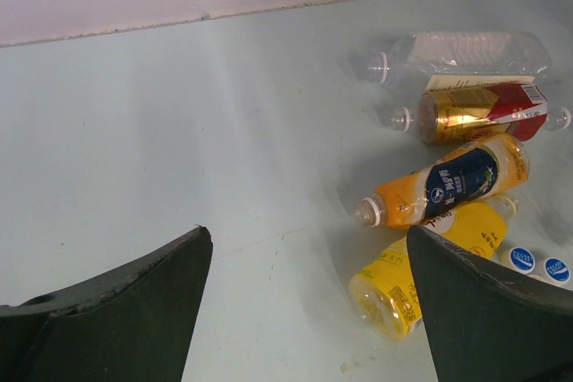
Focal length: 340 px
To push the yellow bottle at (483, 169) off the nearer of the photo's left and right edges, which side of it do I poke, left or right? left
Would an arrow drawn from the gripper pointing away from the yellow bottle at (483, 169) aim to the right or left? left
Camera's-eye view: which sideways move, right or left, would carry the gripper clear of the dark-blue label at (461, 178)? left
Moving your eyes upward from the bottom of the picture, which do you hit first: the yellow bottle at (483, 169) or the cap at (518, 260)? the cap
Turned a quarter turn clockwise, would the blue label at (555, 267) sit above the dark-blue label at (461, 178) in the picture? no
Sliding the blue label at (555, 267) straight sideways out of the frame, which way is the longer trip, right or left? left
